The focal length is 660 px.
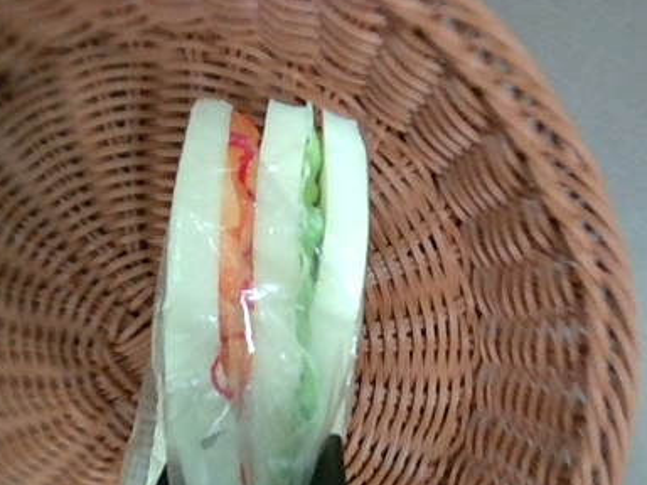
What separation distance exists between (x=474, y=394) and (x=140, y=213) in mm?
135

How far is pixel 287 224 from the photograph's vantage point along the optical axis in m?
0.15

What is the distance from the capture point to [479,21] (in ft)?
0.57

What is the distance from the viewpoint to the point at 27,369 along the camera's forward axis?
23.7 centimetres

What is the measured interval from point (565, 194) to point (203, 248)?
0.327ft

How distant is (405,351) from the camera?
0.23 meters

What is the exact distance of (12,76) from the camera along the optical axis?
8.66 inches

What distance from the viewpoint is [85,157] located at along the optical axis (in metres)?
0.22

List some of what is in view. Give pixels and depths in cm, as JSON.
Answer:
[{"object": "sandwich", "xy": [253, 332], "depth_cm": 14.3}, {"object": "basket", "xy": [507, 265], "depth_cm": 20.7}]

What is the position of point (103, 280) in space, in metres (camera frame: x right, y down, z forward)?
(-0.077, 0.013, 0.230)

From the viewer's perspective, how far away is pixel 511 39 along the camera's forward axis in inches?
6.84

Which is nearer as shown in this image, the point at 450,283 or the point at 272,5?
the point at 272,5

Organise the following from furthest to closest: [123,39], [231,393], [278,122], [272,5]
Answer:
[123,39] > [272,5] > [278,122] > [231,393]

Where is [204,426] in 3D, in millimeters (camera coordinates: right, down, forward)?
(-25, 38, 136)

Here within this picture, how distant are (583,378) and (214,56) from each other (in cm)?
15.4

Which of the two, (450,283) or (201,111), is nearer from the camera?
(201,111)

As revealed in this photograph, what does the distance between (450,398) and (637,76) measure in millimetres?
133

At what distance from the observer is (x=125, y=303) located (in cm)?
23.2
